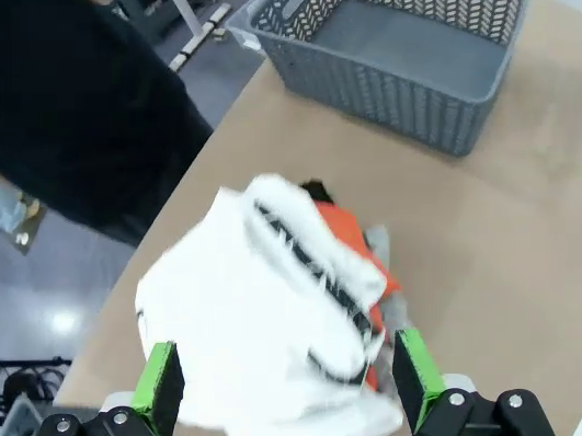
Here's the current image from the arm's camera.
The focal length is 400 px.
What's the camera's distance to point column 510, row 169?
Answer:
0.422m.
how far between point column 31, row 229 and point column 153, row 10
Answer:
1.391m.
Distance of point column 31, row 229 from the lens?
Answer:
1.840m.
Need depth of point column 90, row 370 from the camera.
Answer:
0.485m.
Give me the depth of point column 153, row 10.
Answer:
1.913m.
